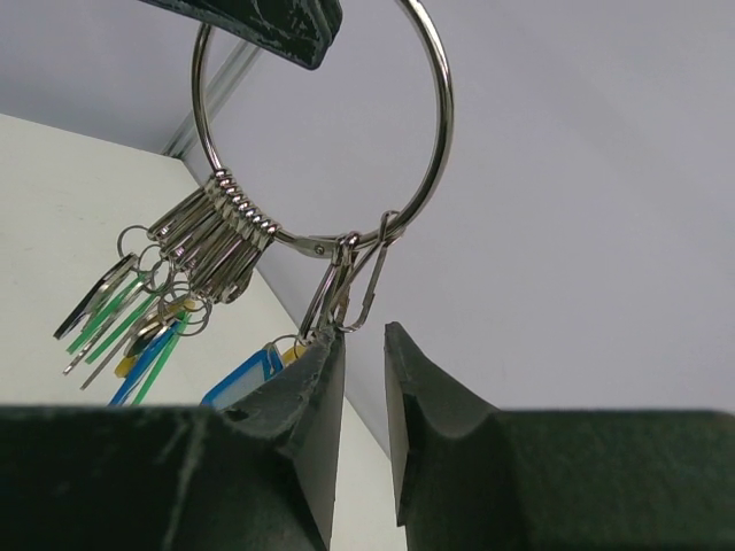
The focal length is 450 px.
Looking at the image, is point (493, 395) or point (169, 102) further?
point (169, 102)

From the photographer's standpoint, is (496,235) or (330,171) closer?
(496,235)

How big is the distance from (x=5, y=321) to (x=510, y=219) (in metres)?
0.59

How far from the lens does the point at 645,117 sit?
1.813ft

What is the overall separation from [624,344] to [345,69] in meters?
0.59

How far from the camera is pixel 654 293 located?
21.80 inches

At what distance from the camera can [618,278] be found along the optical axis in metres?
0.57

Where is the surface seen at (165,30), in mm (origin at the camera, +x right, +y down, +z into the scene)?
(-324, -396, 706)

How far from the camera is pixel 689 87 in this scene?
532mm

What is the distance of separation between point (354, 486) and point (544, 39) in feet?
2.14

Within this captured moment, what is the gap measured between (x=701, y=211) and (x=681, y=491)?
0.63 m

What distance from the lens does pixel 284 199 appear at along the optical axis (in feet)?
2.60

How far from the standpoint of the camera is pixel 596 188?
57.9 centimetres

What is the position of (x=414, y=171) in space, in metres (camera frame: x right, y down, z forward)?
(0.069, -0.165, 0.687)

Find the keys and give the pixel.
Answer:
(99, 311)

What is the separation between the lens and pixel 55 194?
0.56 m

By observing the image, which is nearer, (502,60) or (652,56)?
(652,56)

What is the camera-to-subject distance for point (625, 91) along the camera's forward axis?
1.841 ft
